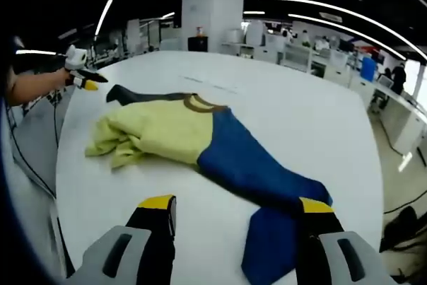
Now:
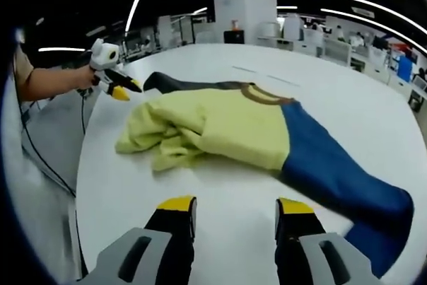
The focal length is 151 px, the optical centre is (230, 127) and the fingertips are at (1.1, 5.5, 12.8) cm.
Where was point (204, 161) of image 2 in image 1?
[146, 159]
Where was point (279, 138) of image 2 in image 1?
[201, 140]
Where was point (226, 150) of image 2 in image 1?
[158, 150]
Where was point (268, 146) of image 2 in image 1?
[188, 147]
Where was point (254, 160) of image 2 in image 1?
[178, 157]
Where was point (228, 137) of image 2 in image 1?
[160, 140]
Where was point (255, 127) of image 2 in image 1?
[183, 132]
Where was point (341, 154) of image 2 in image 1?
[257, 151]
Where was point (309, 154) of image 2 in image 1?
[224, 152]
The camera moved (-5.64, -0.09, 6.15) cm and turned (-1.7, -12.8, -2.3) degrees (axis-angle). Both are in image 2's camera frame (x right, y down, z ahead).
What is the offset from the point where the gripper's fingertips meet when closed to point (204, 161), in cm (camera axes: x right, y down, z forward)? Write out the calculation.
Same point in image 1: (146, 159)
Lens distortion: too large to triangulate
Depth ≈ 18.5 cm
Right of the camera = (x - centre x) · depth / focal length = (204 - 230) · 18.5 / 151 = -3.2 cm
Down from the camera = (y - centre y) · depth / focal length = (161 - 127) · 18.5 / 151 = 4.2 cm
From the fingertips = (right, down, depth) - fingertips = (-3.2, 4.2, 18.5) - (1.1, 5.5, 12.8) = (-4.3, -1.3, 5.7) cm
Would closing now pinch that exact spot? no
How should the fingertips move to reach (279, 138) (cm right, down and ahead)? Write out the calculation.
Same point in image 1: (201, 140)
Lens distortion: too large to triangulate
Depth ≈ 19.0 cm
Right of the camera ≈ 6.5 cm
Down from the camera ≈ 1.5 cm
From the fingertips = (right, down, depth) - fingertips = (6.5, 1.5, 19.0) - (1.1, 5.5, 12.8) = (5.4, -4.0, 6.2) cm
Would closing now pinch that exact spot? no
